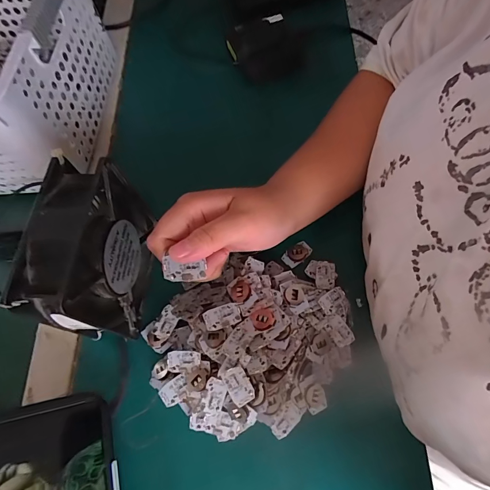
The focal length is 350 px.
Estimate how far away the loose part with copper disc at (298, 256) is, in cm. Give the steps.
Opposite edges: (285, 264), (308, 244)
True span: about 3.0 cm
Span in the image = sqrt((308 - 285)^2 + (264 - 244)^2) = 30 px
Depth = focal length * true span / span in the image = 350 * 3.0 / 30 = 35.0 cm
